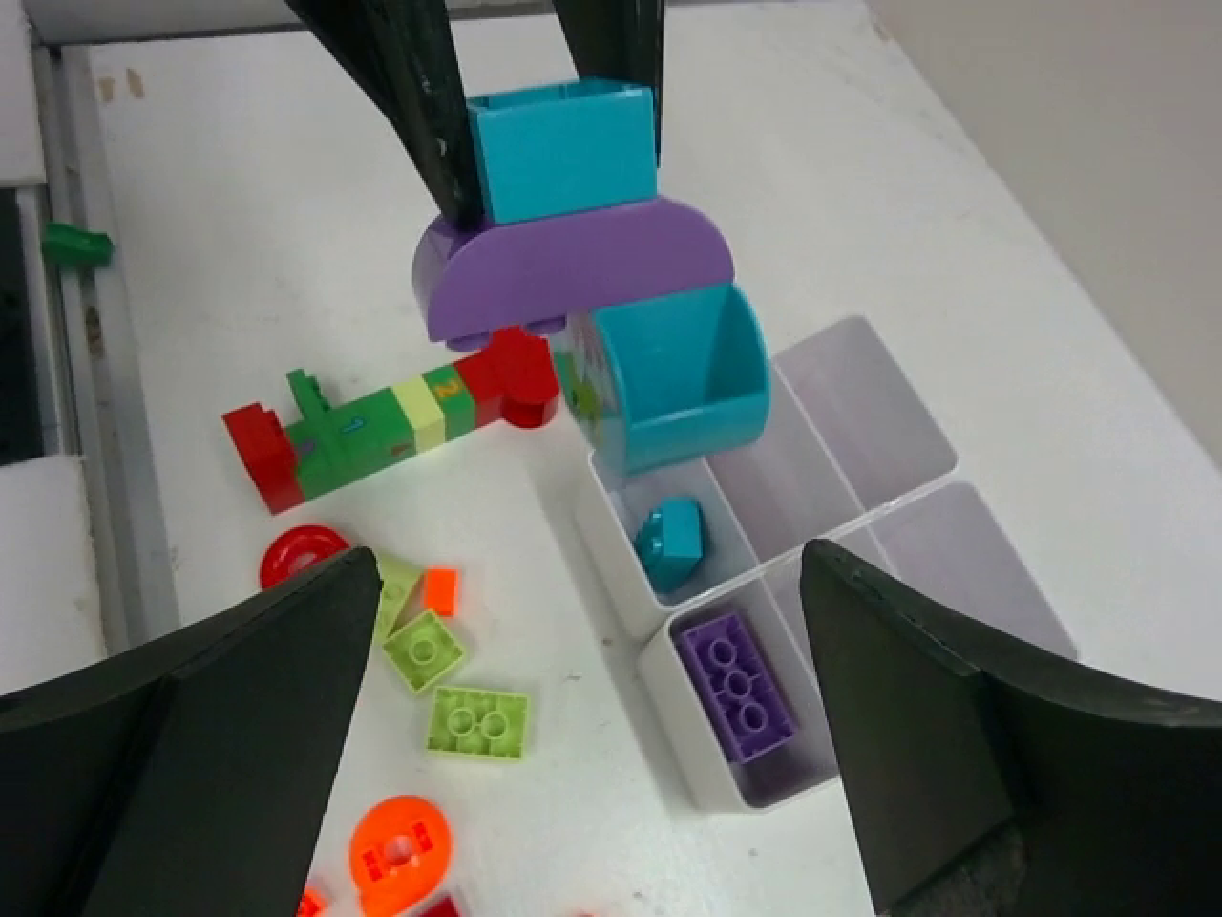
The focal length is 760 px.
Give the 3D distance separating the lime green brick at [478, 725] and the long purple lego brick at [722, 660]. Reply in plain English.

Measured in 3D, the distance from the lime green brick at [478, 725] to the long purple lego brick at [722, 660] is 12.5cm.

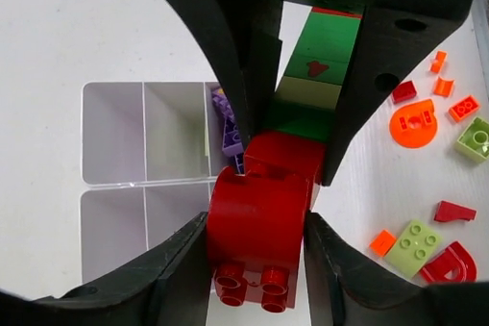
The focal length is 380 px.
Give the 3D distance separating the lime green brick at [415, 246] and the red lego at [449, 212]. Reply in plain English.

Measured in 3D, the distance from the lime green brick at [415, 246] to the red lego at [449, 212] is 4.7cm.

